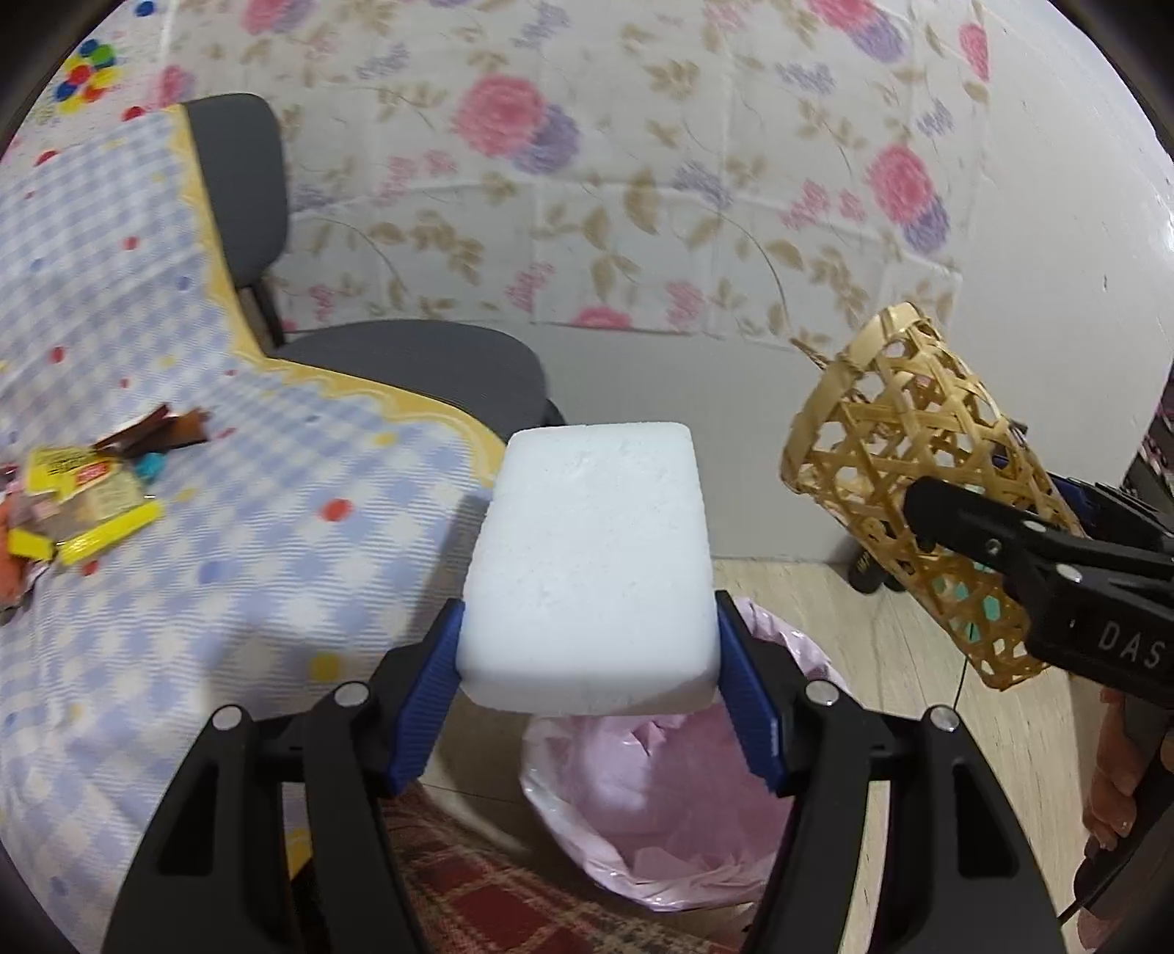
How wide is the white foam block, so I know how far to open the claw? Measure in metres. Number only.
=> 0.066
Please tell me the depth of the basket as seen from the camera. Measure in metres. Number only.
=> 0.120
